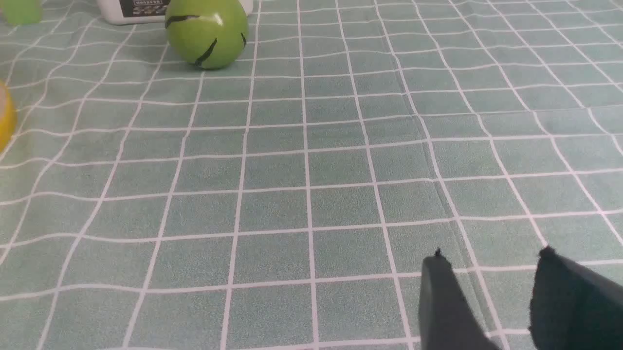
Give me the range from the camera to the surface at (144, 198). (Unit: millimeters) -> About 307 mm
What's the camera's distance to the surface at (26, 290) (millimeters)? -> About 254 mm
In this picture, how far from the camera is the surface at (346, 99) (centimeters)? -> About 39.5 cm
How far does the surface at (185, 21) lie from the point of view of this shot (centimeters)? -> About 39.1 cm
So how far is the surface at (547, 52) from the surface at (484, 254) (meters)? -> About 0.283 m
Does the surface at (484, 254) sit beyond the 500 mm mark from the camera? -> No
